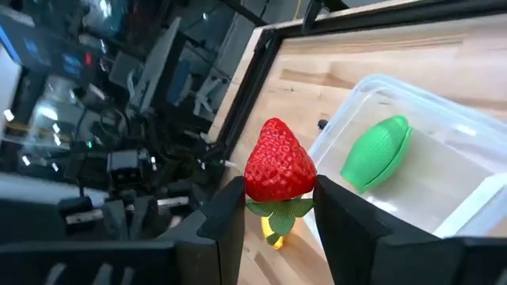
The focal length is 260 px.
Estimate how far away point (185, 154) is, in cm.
56.3
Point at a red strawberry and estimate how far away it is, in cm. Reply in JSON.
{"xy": [280, 171], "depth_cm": 9.9}
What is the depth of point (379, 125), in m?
0.274
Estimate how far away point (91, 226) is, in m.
0.369
